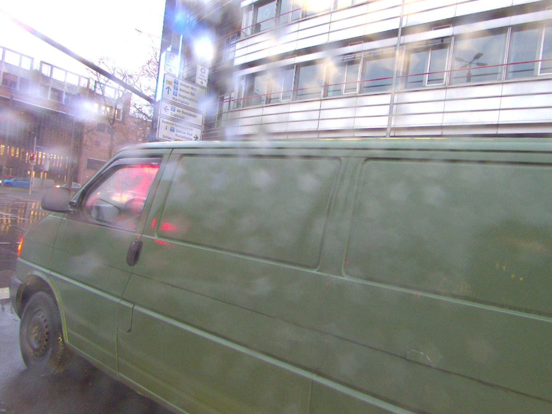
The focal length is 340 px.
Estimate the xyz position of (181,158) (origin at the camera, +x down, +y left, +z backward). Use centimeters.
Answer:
(-29, 59, -220)

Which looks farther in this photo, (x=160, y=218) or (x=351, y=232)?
(x=160, y=218)

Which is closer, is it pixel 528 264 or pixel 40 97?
pixel 528 264

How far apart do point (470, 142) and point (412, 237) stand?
18.9 inches

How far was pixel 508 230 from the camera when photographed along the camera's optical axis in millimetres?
1082

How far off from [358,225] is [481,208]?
0.43m

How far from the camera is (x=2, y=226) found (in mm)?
35497

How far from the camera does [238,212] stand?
186 cm

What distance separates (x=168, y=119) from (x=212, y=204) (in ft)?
49.6

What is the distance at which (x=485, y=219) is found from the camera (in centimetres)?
111

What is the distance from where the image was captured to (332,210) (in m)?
1.40

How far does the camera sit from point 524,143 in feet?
4.03

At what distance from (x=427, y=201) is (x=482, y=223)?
215 millimetres

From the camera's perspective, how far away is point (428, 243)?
4.17ft

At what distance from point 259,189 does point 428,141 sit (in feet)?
2.59

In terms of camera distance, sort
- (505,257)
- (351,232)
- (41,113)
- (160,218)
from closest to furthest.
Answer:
(505,257) → (351,232) → (160,218) → (41,113)

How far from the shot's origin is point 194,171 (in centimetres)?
210

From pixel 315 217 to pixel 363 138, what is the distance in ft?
1.42

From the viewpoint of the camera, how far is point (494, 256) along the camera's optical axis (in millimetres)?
1180

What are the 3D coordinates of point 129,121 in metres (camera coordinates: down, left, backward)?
(-3.59, 6.39, -15.48)

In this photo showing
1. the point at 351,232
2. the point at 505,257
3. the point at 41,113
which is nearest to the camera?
the point at 505,257

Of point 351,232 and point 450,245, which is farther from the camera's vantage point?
point 351,232

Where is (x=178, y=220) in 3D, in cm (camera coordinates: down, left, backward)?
(8, 57, -204)
